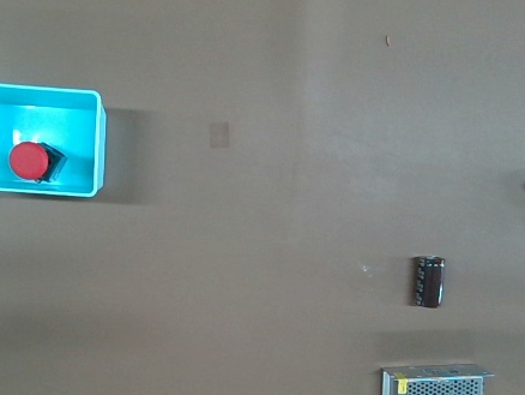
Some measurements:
In the real world, how wide is the red button, in cm? Round it.
Roughly 4 cm
